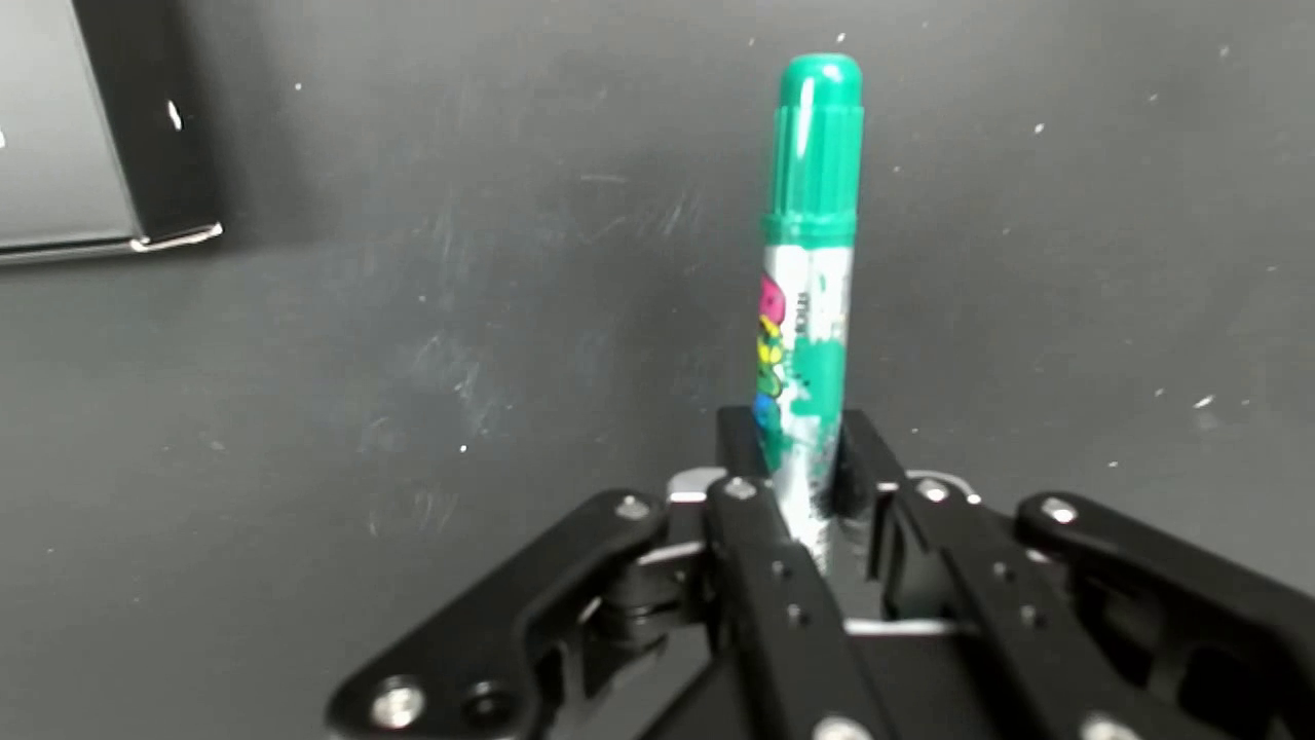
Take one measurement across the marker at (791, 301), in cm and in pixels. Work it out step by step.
Real size ≈ 1.7 cm
Edges: (760, 299), (849, 306)
Apparent size = sqrt((849 - 760)^2 + (306 - 299)^2) = 89 px
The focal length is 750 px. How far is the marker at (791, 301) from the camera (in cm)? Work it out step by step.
Distance from the camera = focal length * real size / apparent size = 750 * 1.7 / 89 = 14.3 cm
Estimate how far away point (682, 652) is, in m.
0.252
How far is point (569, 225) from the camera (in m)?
0.204
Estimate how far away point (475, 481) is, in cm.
23.1
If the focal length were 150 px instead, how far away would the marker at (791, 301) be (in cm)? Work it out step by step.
Distance from the camera = focal length * real size / apparent size = 150 * 1.7 / 89 = 2.9 cm
